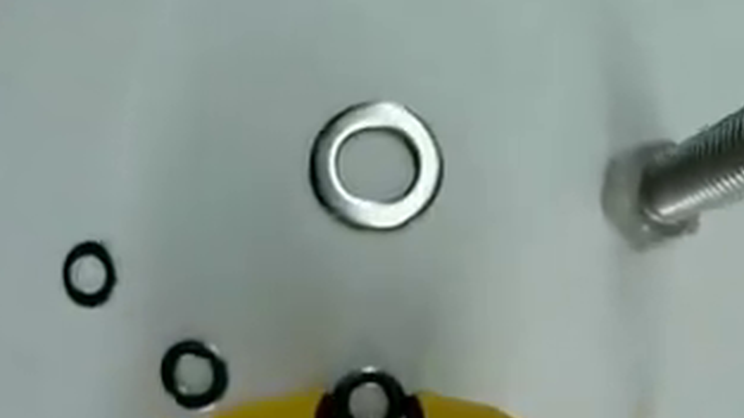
**Question:** Should the robot plan a wider path for the small washer at (188, 347) than for the large shiny washer at (393, 119)?
1: no
2: yes
**Answer:** 1

**Question:** False or true: the large shiny washer at (393, 119) is not smaller than the small washer at (188, 347) in real life?
1: false
2: true
**Answer:** 2

**Question:** Would a robot be mistaken if it reported that the small washer at (188, 347) appears right of the large shiny washer at (393, 119) in the camera image?
1: no
2: yes
**Answer:** 2

**Question:** If the small washer at (188, 347) were moved slightly leftward in the frame, would it get farther from the large shiny washer at (393, 119) in the image?
1: no
2: yes
**Answer:** 2

